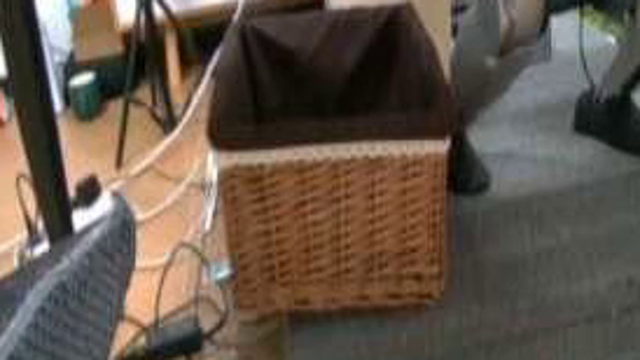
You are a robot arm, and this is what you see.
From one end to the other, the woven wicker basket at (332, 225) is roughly 29 centimetres.
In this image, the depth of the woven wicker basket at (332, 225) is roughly 100 centimetres.
